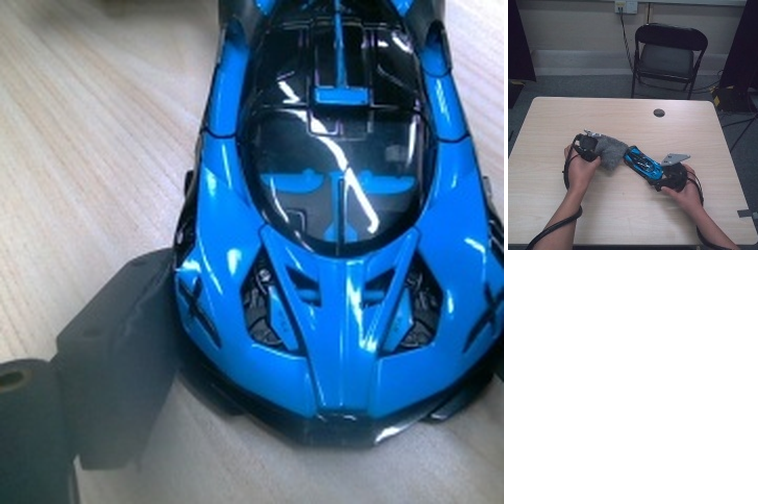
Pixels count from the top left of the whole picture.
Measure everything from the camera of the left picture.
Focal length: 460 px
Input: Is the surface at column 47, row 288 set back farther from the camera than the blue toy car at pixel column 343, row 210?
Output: Yes
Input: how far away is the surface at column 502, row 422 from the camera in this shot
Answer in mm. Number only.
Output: 92
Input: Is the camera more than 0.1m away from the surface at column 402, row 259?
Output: No
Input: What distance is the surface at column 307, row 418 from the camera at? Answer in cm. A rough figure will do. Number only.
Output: 8
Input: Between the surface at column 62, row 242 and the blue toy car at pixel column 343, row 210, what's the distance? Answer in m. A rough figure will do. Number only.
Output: 0.08
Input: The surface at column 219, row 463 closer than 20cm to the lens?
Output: Yes
